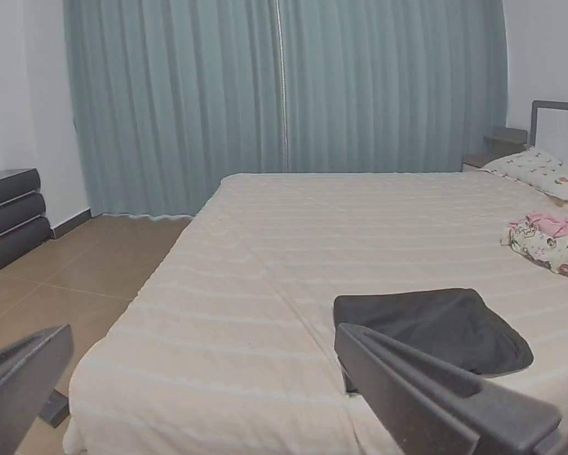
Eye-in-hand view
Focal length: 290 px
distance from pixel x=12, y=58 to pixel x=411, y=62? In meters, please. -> 2.70 m
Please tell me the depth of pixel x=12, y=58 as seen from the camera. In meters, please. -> 1.12 m
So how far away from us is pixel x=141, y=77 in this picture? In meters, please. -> 1.67 m
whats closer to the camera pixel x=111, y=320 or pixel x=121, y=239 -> pixel x=111, y=320
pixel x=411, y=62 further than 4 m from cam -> no
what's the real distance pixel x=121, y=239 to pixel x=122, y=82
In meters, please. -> 1.15 m
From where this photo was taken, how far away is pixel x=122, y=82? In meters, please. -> 1.67 m
